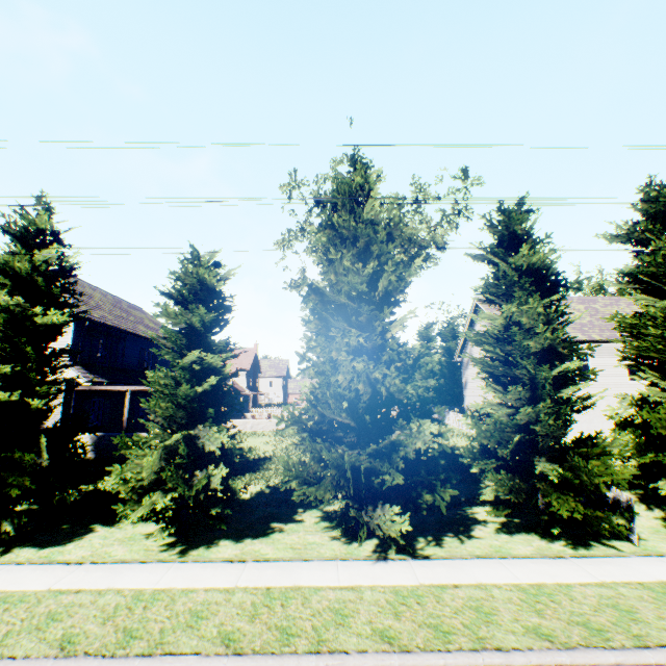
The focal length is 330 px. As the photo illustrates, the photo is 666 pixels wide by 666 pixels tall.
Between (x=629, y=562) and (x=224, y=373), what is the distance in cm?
1166

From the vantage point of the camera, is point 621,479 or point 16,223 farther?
point 16,223

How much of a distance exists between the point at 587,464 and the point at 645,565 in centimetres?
233

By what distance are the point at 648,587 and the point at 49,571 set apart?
1339 cm

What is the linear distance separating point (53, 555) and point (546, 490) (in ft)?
44.1

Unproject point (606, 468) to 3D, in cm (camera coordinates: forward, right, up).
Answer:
(915, 750, -373)

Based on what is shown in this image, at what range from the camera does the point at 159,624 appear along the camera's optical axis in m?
5.98

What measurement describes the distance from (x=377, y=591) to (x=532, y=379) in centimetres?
703

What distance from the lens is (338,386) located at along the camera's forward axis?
1034 cm

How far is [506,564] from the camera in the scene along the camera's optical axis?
317 inches

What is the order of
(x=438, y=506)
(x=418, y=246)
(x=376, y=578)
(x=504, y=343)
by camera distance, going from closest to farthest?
(x=376, y=578) < (x=504, y=343) < (x=438, y=506) < (x=418, y=246)

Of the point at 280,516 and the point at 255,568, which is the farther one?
the point at 280,516

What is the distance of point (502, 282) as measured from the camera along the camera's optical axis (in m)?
10.6

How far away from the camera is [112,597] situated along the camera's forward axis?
680 cm

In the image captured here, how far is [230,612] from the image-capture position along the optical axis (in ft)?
20.7

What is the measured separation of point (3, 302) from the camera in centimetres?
1074

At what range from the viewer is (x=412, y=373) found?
34.5 feet

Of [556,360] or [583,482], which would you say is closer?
[583,482]

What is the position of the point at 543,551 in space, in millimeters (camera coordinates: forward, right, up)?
(8945, 5661, -5856)

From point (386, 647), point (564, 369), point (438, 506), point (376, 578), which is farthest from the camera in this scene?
point (438, 506)

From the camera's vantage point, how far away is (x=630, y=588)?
7.02 m

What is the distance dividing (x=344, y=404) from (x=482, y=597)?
16.3ft

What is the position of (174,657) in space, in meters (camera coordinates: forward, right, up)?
(5.24, -2.50, -5.10)
